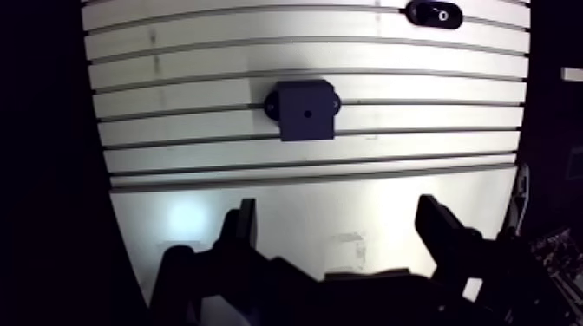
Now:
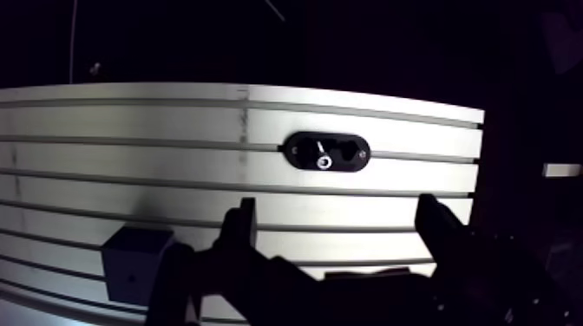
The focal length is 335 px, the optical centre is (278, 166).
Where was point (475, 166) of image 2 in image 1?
[528, 34]
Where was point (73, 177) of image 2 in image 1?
[223, 44]
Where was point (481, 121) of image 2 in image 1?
[528, 2]
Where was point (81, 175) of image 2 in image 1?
[232, 42]
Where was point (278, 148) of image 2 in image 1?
[400, 11]
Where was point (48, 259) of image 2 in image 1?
[190, 132]
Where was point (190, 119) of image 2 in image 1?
out of view
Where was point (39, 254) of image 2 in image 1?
[179, 129]
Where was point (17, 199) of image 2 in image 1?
[157, 78]
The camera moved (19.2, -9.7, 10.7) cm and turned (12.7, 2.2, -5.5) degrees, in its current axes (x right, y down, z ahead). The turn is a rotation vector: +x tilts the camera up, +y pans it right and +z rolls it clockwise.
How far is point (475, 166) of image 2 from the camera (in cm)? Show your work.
Match in image 1: (528, 34)
Lens distortion: too large to triangulate
Estimated depth ≈ 41.5 cm
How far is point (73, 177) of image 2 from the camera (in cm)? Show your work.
Match in image 1: (223, 44)
Lens distortion: too large to triangulate
Estimated depth ≈ 39.2 cm
